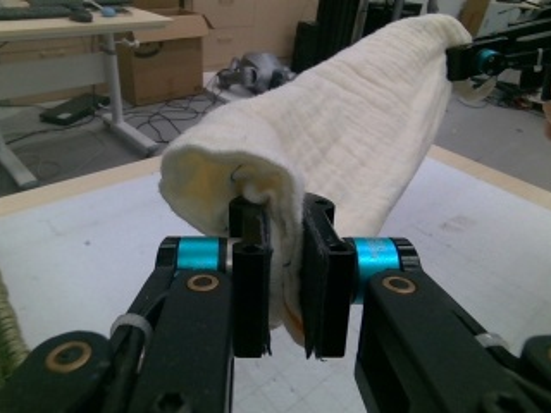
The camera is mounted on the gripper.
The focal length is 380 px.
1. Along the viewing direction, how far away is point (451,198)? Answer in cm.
52.1 centimeters.
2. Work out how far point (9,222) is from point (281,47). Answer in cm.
328.0 centimeters.
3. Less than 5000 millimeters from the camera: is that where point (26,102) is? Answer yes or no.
Yes.
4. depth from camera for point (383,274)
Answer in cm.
7.5 centimeters.
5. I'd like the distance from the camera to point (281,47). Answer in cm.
331.1 centimeters.
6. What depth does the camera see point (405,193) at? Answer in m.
0.520 meters.
